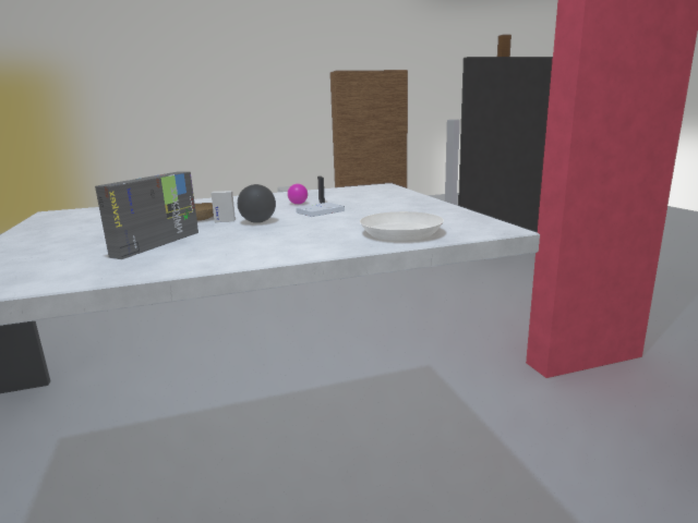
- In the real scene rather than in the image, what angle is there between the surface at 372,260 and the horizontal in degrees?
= 89
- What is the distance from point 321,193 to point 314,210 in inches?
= 5
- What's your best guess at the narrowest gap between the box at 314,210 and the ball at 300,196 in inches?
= 2
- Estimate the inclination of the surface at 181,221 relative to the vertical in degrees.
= 0
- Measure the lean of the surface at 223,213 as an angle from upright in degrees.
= 0
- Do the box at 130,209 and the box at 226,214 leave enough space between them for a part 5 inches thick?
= Nope.
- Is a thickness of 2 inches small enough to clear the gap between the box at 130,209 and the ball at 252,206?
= Yep.
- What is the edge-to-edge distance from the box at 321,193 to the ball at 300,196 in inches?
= 1
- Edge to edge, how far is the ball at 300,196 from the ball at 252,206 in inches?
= 5
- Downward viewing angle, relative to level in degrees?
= 18
